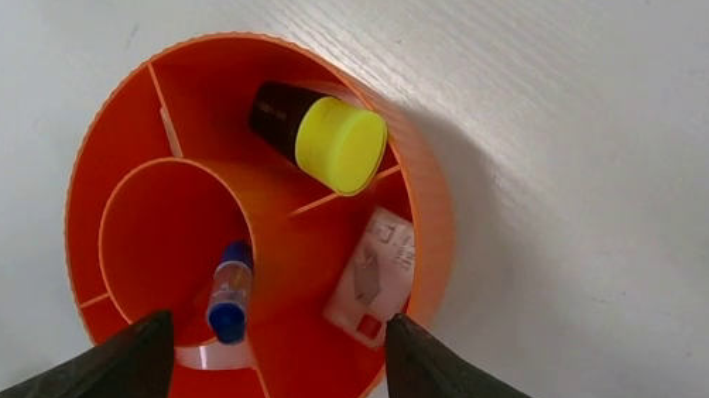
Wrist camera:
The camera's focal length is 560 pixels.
required lateral move for the organizer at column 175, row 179:
left
distance, fingertips to the yellow-capped marker at column 332, row 137 (inches):
2.3
fingertip approach distance the organizer (inches):
2.3
